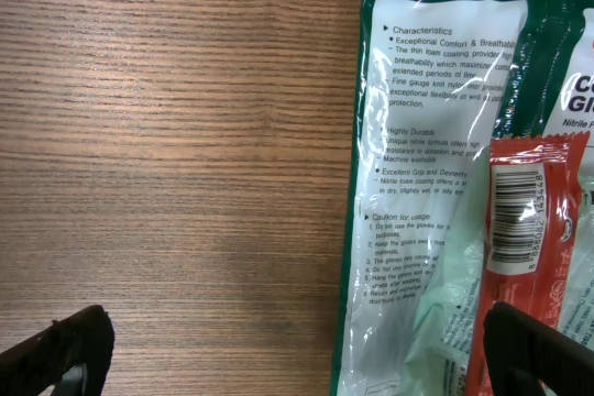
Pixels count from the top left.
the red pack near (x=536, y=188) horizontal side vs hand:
Right.
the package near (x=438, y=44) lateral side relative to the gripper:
Right.
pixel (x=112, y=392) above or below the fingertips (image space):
Below.
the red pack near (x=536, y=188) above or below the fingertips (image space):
Above.
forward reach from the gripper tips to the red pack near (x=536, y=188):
0.8 inches.
